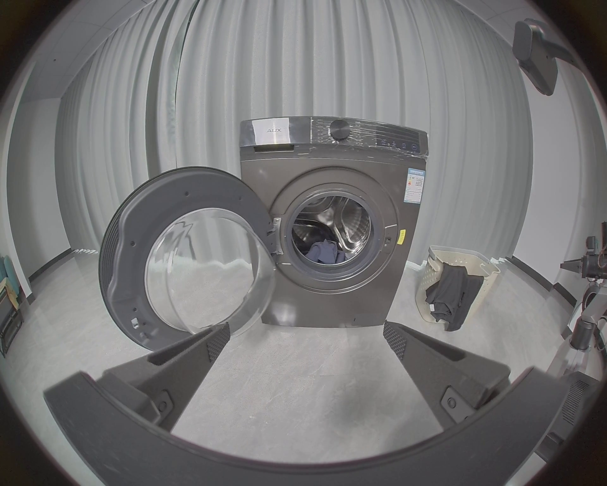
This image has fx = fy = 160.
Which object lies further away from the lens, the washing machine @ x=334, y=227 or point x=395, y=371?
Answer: washing machine @ x=334, y=227
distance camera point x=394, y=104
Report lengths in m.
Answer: 0.758
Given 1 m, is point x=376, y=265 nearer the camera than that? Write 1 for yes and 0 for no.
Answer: 1
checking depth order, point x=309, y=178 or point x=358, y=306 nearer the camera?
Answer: point x=309, y=178
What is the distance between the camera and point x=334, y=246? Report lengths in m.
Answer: 0.748
